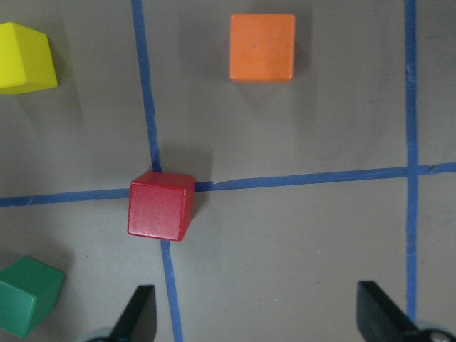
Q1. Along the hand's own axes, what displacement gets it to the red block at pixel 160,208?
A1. left 2.8 in, then up 0.5 in, then forward 4.9 in

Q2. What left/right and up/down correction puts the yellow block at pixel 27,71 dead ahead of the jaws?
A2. left 7.2 in, then up 5.1 in

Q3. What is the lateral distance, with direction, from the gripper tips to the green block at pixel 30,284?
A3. left 8.2 in

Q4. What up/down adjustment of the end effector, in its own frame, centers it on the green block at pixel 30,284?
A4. down 2.8 in

